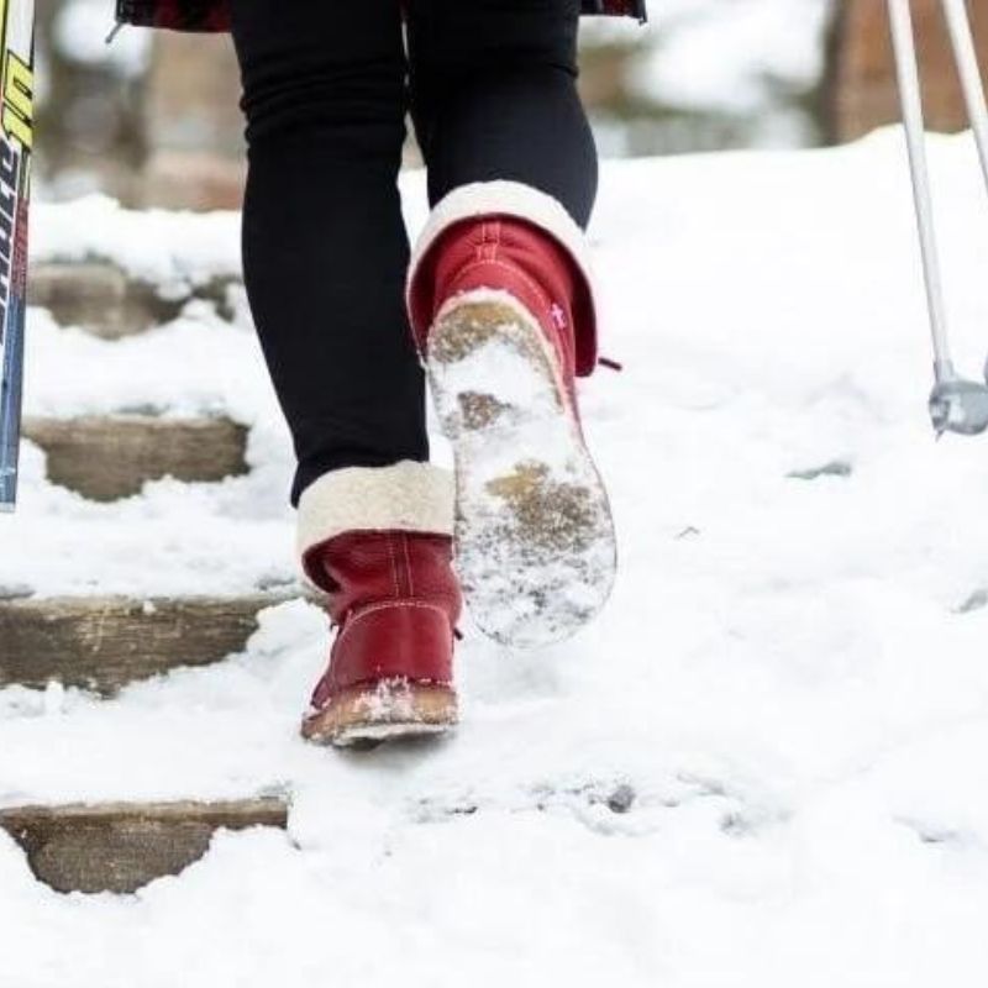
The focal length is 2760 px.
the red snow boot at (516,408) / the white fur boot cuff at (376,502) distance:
26 centimeters
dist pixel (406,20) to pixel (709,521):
74 centimeters
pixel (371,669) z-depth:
218 centimeters
